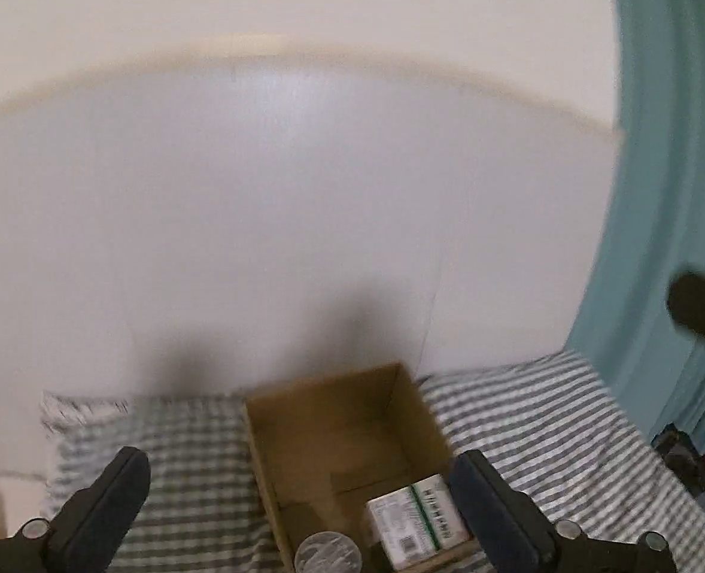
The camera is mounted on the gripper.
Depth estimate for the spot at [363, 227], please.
In this image, the depth of the spot at [363, 227] is roughly 41.5 centimeters.

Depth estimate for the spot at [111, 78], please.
In this image, the depth of the spot at [111, 78] is roughly 26.2 centimeters.

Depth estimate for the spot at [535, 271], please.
In this image, the depth of the spot at [535, 271] is roughly 51.8 centimeters.

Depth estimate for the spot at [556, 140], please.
In this image, the depth of the spot at [556, 140] is roughly 42.5 centimeters.

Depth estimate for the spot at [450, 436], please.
In this image, the depth of the spot at [450, 436] is roughly 44.1 centimeters.

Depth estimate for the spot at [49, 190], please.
In this image, the depth of the spot at [49, 190] is roughly 28.5 centimeters.

